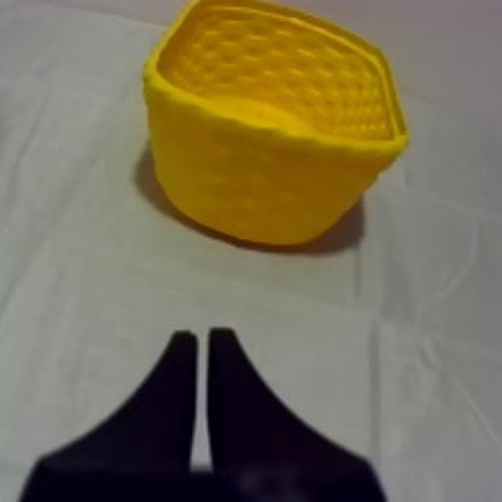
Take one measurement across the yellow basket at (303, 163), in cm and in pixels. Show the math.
Real size ≈ 16.0 cm
Edges: (145, 77), (382, 169)
Size in the image = √((382 − 145)² + (169 − 77)²) = 254 px
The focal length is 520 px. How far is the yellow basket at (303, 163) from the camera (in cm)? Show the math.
Distance = focal length × real size ÷ size in the image = 520 × 16.0 ÷ 254 = 32.8 cm
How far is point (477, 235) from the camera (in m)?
0.450
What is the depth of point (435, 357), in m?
0.343
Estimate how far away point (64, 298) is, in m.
0.312
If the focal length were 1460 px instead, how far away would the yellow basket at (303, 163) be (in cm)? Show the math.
Distance = focal length × real size ÷ size in the image = 1460 × 16.0 ÷ 254 = 92.0 cm
